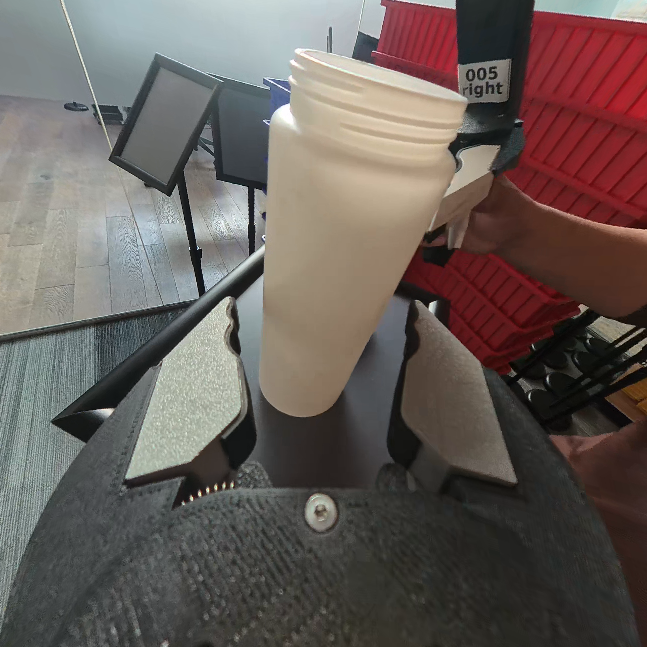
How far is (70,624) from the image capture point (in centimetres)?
3.8

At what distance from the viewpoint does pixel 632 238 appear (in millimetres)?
282

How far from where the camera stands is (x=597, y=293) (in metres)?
0.312

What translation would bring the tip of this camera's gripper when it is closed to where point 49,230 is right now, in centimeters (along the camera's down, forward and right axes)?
(-59.9, 165.0, -182.2)

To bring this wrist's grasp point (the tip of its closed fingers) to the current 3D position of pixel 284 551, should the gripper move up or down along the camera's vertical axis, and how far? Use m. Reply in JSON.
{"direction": "down", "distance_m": 0.053}

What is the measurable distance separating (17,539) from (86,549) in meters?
1.350

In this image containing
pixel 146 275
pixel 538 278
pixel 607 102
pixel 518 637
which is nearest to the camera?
pixel 518 637

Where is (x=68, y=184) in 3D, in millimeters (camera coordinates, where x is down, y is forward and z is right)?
(-1139, 2225, -2087)

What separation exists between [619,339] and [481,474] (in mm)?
2752

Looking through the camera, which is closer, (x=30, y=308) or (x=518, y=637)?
(x=518, y=637)

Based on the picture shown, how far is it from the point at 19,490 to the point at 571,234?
5.151ft

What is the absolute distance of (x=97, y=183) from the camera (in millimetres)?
2321

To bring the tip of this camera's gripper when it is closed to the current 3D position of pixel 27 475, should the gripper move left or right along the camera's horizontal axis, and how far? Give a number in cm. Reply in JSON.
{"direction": "left", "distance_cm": 103.0}

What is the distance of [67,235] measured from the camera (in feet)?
5.923

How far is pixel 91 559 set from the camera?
0.155 ft

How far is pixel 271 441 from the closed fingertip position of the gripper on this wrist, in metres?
0.118

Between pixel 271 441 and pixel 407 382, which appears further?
pixel 271 441

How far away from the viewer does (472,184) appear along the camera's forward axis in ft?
0.554

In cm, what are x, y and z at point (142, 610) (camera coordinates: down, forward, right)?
(4.2, 3.9, -2.6)

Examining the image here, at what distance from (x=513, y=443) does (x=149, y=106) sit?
3.443ft

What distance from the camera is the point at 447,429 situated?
0.226 feet

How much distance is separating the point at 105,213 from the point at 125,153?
1716mm

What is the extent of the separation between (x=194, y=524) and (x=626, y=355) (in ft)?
9.219

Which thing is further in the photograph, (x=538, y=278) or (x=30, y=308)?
(x=30, y=308)

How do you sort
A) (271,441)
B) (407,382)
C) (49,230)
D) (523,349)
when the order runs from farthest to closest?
1. (49,230)
2. (523,349)
3. (271,441)
4. (407,382)

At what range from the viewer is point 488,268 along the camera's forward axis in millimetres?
668

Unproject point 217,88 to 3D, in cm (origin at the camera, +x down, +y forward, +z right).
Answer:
(-58.4, 67.5, -26.3)
